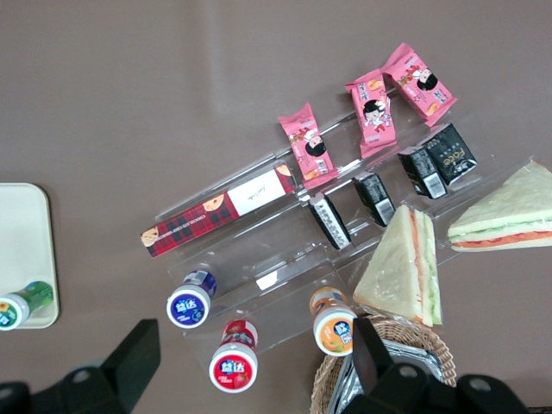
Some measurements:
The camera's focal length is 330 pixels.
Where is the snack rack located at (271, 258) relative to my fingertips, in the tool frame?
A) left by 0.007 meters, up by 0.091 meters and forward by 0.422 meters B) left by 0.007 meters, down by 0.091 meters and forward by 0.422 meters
B
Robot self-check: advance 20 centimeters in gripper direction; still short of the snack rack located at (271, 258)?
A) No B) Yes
B
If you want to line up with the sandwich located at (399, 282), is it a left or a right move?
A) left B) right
B
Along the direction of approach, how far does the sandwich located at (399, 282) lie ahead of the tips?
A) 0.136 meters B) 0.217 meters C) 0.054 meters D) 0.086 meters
B
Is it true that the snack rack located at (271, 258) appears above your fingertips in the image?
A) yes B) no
A
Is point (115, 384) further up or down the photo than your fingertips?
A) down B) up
A
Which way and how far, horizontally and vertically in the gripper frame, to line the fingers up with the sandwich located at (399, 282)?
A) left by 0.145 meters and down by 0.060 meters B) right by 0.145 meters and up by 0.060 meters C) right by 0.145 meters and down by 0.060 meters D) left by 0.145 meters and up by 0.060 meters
C
